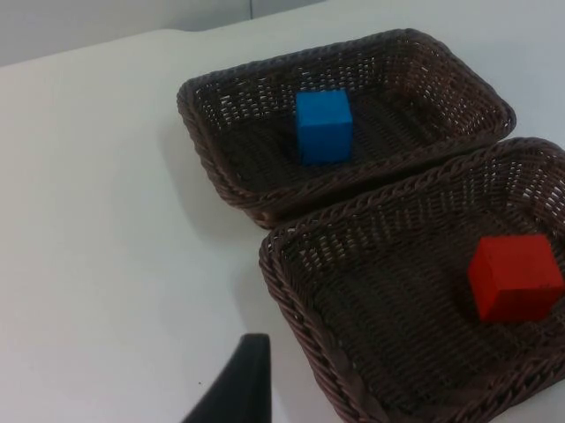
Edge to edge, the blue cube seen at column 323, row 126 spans 2.1 inches.
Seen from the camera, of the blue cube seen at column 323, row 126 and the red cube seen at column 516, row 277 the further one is the blue cube.
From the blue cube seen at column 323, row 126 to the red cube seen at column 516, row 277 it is 8.4 inches.
